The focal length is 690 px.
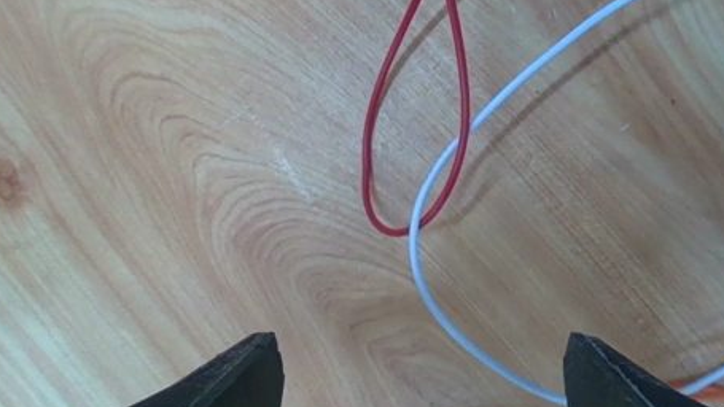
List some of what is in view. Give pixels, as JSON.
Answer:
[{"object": "white cable", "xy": [624, 2]}]

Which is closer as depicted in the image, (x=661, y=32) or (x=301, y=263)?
(x=661, y=32)

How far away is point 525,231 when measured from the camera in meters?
0.170

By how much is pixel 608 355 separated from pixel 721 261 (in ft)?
0.191

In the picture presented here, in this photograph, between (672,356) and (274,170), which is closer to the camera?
(672,356)

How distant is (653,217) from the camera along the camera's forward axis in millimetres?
162

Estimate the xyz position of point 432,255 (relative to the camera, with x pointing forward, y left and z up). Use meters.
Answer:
(0.177, -0.019, -0.014)

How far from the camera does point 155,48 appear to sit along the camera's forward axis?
192 millimetres

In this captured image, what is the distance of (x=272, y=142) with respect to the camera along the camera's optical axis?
18.6 centimetres

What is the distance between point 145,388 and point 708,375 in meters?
0.157

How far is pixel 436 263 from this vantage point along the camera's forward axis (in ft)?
0.581

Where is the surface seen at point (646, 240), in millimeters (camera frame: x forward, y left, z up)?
(163, -70, -9)

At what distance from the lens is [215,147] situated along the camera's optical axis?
0.625 feet

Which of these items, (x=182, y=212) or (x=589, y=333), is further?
(x=182, y=212)

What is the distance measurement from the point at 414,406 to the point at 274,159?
0.076 m

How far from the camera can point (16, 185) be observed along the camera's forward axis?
8.19 inches

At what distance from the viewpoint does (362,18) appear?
17.7cm
